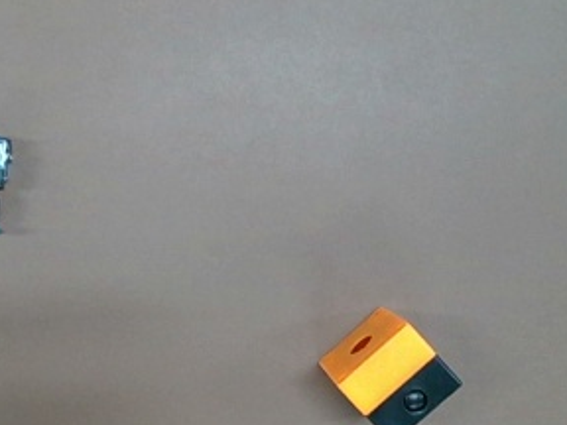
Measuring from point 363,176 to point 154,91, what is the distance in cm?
18.4

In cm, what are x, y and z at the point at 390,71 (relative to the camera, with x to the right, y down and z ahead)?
(8.3, -11.2, 64.8)

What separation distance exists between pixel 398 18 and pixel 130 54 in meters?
0.216

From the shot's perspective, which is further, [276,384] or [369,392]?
[276,384]

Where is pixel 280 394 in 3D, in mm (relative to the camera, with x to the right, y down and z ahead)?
(-3, 156, 650)

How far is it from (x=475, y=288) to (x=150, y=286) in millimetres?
273

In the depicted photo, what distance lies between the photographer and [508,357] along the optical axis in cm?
67.9

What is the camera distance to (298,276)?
0.647 metres

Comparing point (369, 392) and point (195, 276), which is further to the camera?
point (195, 276)

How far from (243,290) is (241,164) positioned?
105 mm

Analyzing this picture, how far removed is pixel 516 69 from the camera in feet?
2.180

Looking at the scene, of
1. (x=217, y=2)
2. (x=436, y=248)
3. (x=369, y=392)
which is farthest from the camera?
(x=436, y=248)

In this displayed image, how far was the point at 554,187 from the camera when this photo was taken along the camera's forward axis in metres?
0.676

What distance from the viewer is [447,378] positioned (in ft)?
1.945

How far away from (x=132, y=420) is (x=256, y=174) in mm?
234

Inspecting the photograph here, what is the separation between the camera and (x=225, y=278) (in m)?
0.637

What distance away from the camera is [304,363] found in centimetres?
65.2

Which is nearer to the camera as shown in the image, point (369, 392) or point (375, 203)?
point (369, 392)

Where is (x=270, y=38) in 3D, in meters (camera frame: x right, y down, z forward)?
(-0.012, -0.139, 0.631)

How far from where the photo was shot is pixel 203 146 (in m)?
0.628

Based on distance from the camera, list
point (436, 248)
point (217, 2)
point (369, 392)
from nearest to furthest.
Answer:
point (369, 392) < point (217, 2) < point (436, 248)

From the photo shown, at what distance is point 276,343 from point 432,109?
23.0 cm

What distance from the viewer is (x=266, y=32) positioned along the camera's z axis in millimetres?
630
